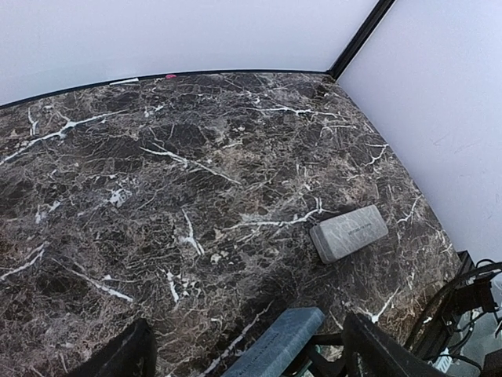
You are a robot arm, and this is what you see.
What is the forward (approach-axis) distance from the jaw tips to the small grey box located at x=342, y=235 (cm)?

28.2 cm

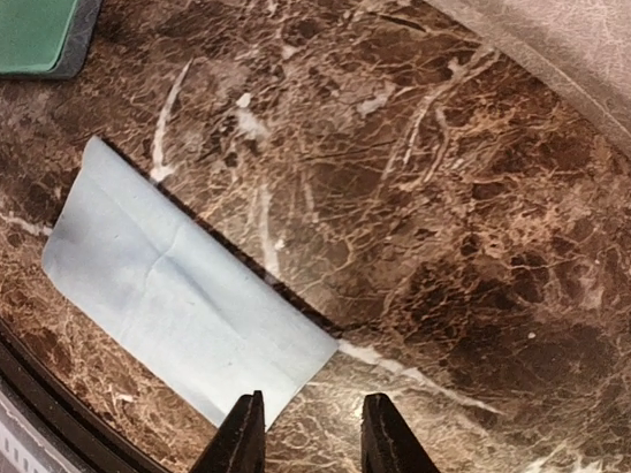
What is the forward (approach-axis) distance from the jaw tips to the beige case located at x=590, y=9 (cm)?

3.8 cm

